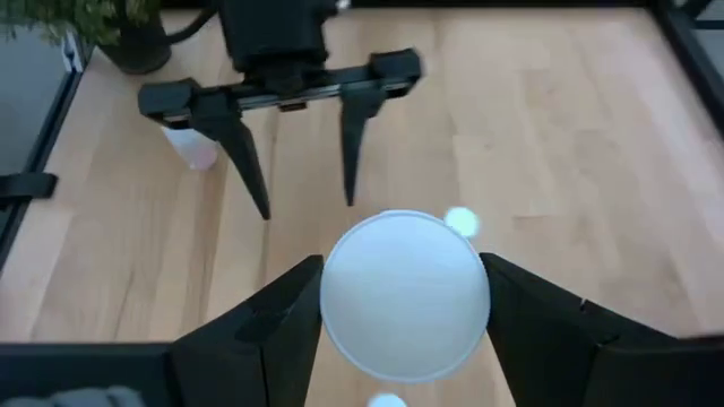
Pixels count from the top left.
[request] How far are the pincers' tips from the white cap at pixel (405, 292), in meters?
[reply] 0.014
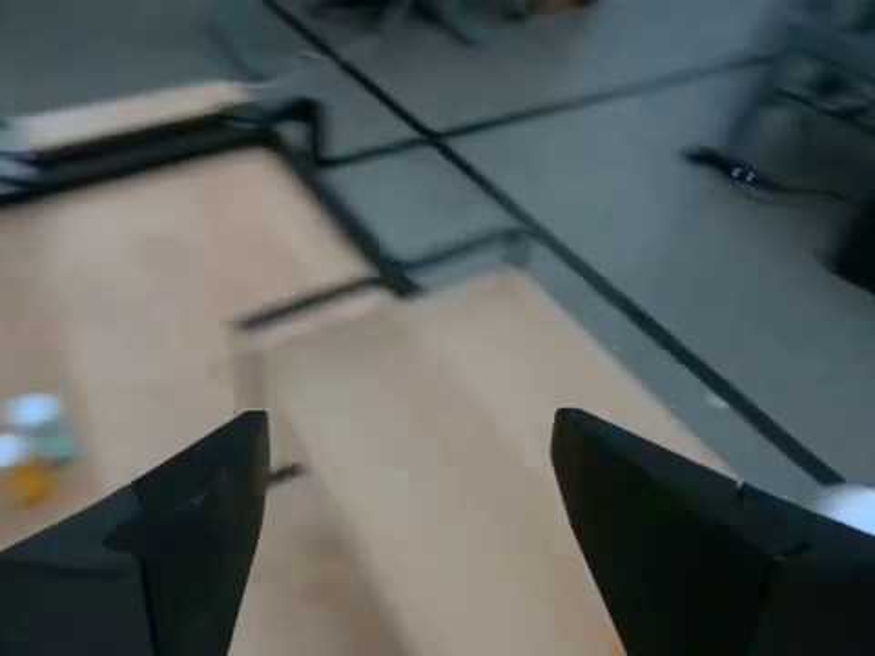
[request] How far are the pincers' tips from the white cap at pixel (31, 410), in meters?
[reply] 0.380
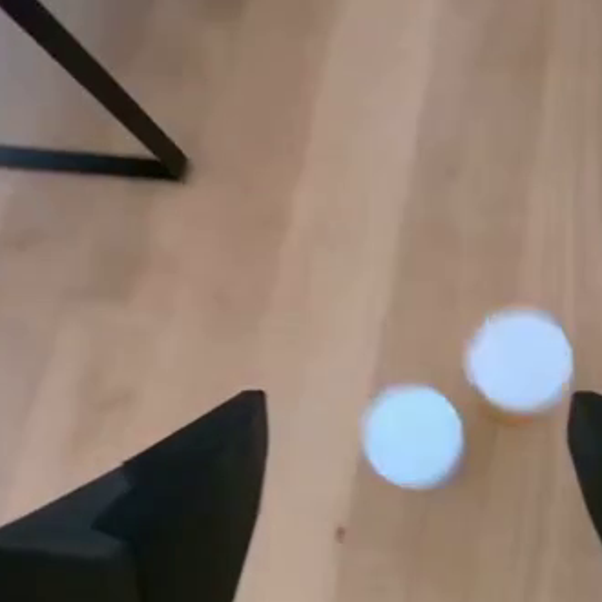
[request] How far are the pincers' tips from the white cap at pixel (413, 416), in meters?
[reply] 0.043
